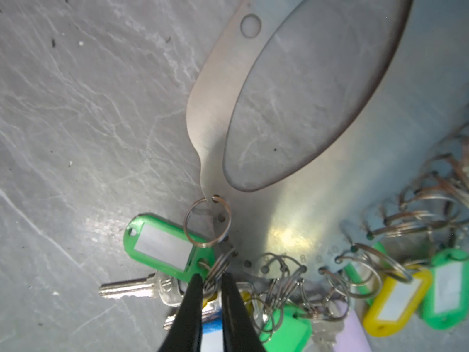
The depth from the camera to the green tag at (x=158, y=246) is 102 millimeters.
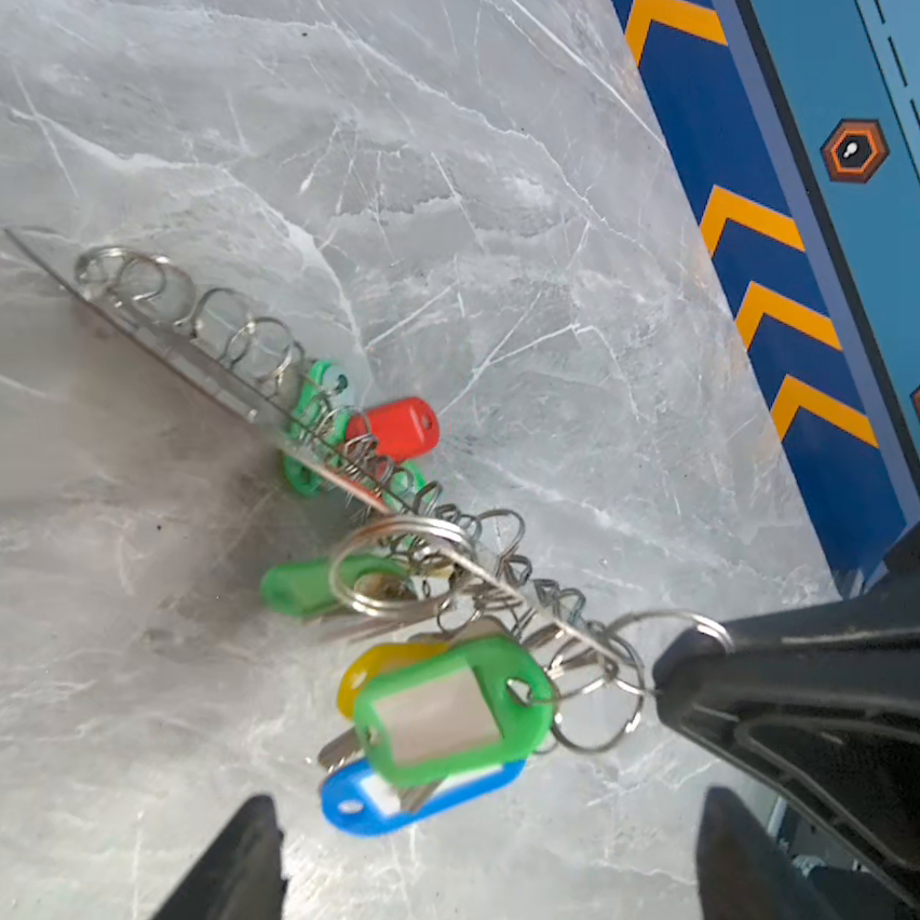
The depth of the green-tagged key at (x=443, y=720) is 145 millimeters.
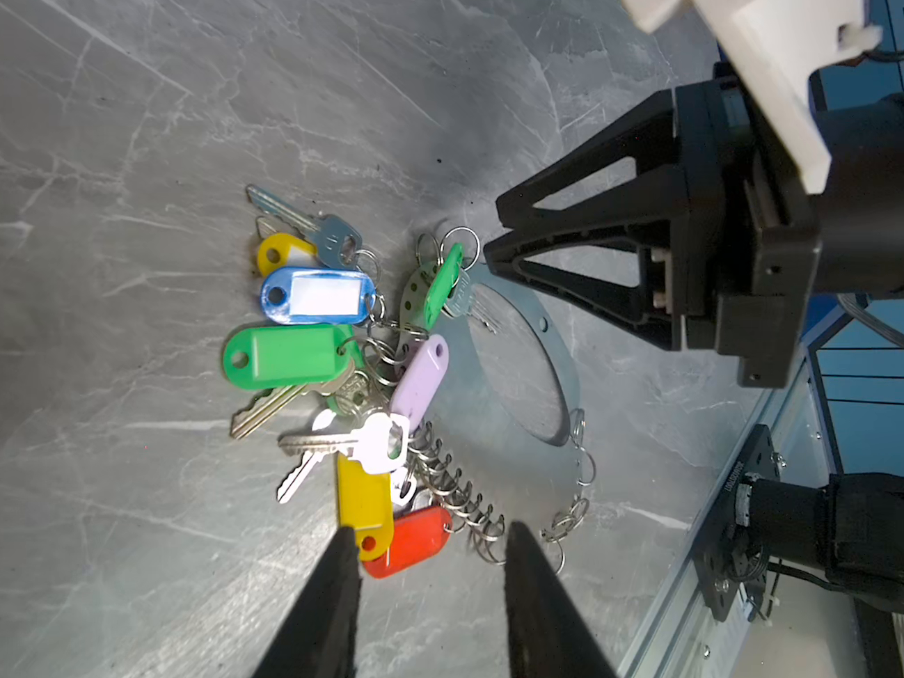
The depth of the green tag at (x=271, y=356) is 179 millimeters.
